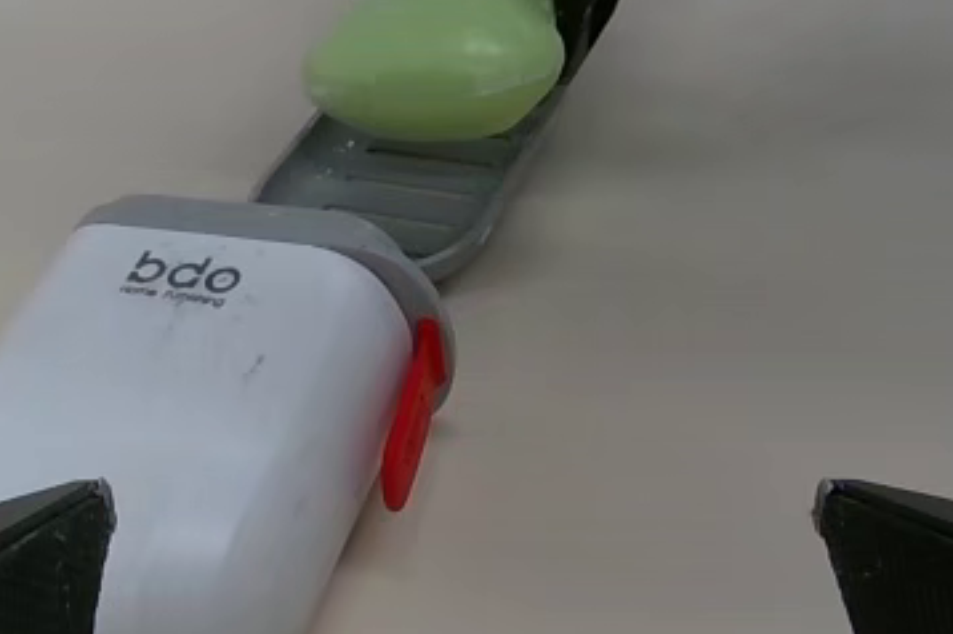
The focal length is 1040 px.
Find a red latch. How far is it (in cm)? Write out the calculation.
Location: (421, 392)
Edge pixels: (386, 506), (439, 324)
Size in the image = √((439 - 386)² + (506 - 324)²) = 190 px
Actual size ≈ 3.4 cm
Distance from the camera = focal length × actual size / size in the image = 1040 × 3.4 / 190 = 18.6 cm
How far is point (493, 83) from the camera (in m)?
0.204
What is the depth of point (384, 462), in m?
0.173
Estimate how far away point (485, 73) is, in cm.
20.3
